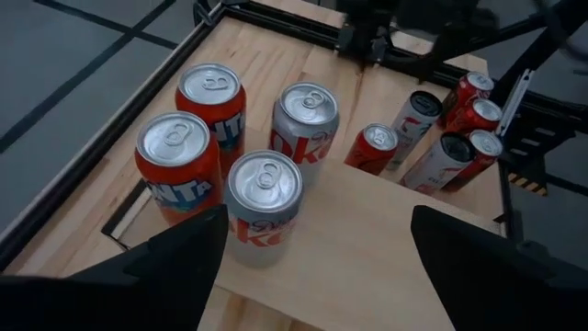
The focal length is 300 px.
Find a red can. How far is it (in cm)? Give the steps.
Pixel: (372, 151)
Opposite edges: (356, 140), (391, 157)
Apparent size = sqrt((391 - 356)^2 + (157 - 140)^2) = 39 px
Physical size ≈ 6.0 cm
Distance from the camera = focal length * physical size / apparent size = 300 * 6.0 / 39 = 46.2 cm
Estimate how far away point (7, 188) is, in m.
1.255
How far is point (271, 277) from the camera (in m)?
0.299
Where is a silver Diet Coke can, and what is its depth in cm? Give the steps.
Pixel: (417, 116)
Opposite edges: (395, 120), (420, 139)
Apparent size = sqrt((420 - 395)^2 + (139 - 120)^2) = 31 px
Physical size ≈ 5.2 cm
Distance from the camera = focal length * physical size / apparent size = 300 * 5.2 / 31 = 50.3 cm
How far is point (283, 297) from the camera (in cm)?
29.0
